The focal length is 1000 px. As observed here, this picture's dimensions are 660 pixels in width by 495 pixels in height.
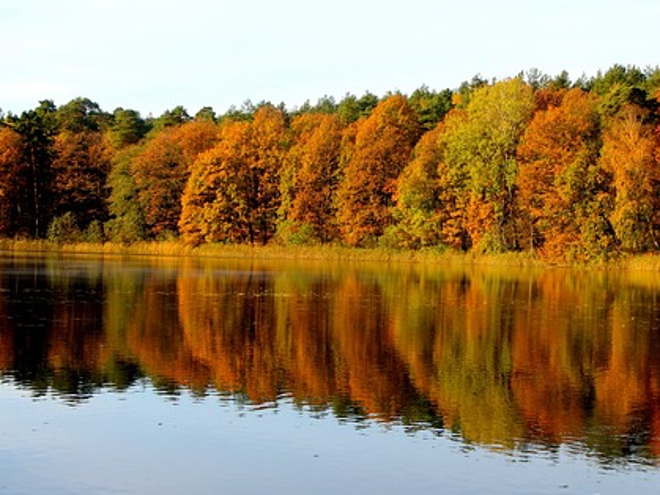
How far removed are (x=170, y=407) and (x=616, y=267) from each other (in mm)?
52792

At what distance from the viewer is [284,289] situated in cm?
4361

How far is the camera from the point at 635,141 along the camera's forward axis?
6508 cm

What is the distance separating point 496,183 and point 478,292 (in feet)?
102

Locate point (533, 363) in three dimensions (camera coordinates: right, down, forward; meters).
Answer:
(4.55, 2.59, 22.23)

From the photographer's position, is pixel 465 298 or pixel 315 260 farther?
pixel 315 260

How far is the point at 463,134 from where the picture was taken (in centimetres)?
7473

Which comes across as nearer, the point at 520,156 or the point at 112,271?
the point at 112,271

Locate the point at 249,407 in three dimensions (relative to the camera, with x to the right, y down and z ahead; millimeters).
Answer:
(-1359, 2712, 17054)

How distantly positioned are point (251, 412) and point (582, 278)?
41.5m

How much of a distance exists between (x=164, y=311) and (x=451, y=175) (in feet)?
149

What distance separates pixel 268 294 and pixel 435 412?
955 inches

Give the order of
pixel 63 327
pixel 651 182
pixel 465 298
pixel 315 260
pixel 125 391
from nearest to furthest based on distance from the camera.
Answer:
pixel 125 391 < pixel 63 327 < pixel 465 298 < pixel 651 182 < pixel 315 260

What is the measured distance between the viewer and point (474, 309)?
113ft

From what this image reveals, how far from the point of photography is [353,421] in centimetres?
1595

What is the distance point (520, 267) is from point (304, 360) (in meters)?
49.0

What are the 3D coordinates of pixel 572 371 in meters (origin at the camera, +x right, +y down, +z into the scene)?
(5.19, 2.65, 21.20)

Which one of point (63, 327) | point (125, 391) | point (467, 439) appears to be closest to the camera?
point (467, 439)

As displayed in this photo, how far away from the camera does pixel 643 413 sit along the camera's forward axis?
16846mm

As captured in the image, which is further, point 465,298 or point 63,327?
point 465,298

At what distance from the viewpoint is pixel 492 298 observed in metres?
39.8

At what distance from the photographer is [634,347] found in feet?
82.2

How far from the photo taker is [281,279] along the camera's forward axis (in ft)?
167
